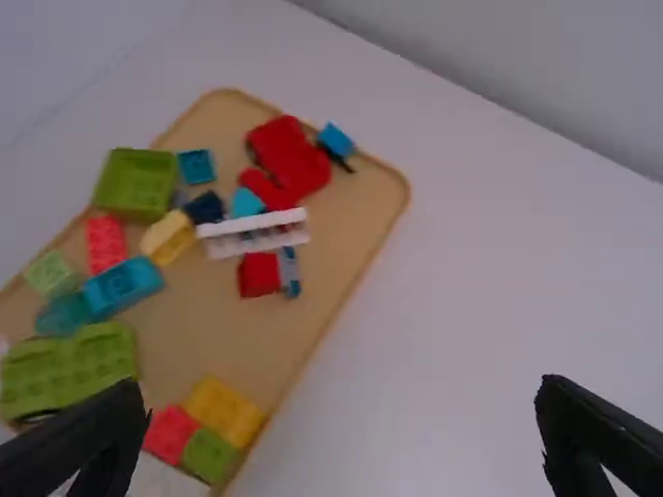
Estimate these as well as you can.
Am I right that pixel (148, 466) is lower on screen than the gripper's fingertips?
Yes.
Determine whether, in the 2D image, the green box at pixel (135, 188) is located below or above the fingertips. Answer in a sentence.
The green box at pixel (135, 188) appears above the fingertips in the 2D image.
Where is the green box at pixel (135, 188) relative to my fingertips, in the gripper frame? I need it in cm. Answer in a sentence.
In the end effector's own frame, reaching the green box at pixel (135, 188) takes a move of 19.1 centimeters to the left, 3.9 centimeters down and 29.1 centimeters forward.
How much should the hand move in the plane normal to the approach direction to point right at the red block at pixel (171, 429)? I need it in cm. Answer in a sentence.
The sideways and vertical offset from the gripper's axis to the red block at pixel (171, 429) is 12.9 centimeters to the left and 18.2 centimeters down.
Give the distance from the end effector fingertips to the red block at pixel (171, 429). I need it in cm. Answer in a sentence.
The red block at pixel (171, 429) is 26.5 centimeters away.
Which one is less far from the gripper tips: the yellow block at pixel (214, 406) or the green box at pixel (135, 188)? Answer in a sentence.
The yellow block is nearest.
